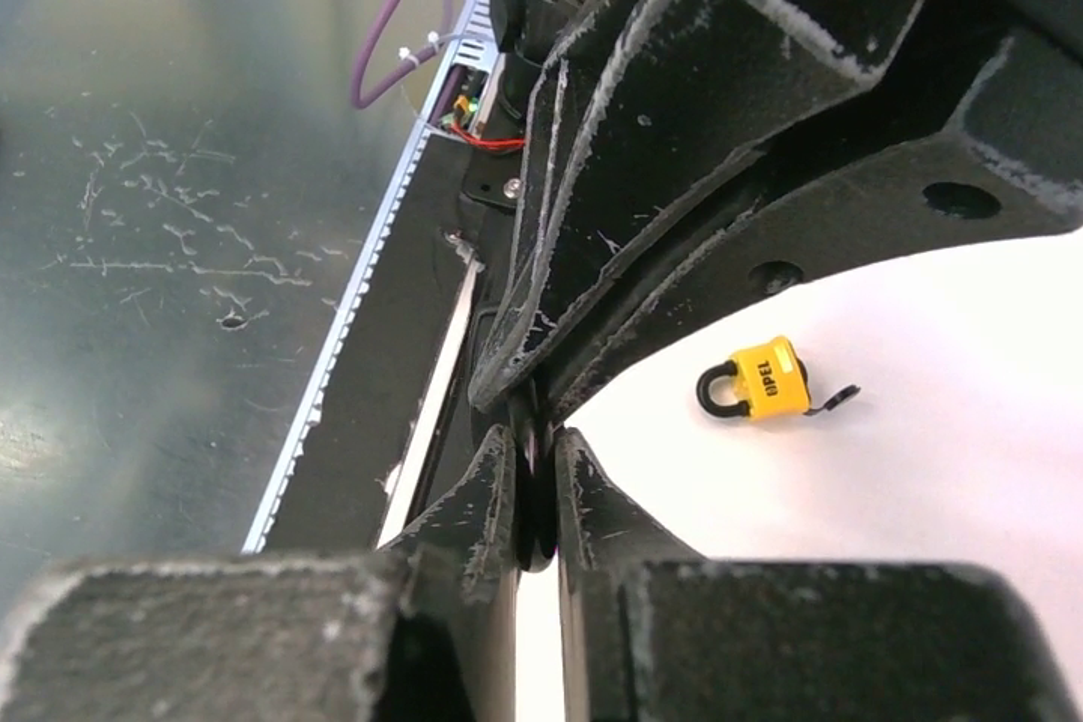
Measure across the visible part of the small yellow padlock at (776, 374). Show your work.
Real size ≈ 4.5 cm
Edge pixels: (774, 340), (780, 414)
Apparent size = √((780 - 774)² + (414 - 340)²) = 74 px
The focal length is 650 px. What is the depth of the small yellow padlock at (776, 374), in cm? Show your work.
Distance = focal length · real size / apparent size = 650 · 4.5 / 74 = 39.5 cm
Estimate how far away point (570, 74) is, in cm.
12.0
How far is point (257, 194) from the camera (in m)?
0.43
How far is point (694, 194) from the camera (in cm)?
9.0
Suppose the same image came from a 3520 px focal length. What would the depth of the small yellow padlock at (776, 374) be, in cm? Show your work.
Distance = focal length · real size / apparent size = 3520 · 4.5 / 74 = 214.1 cm
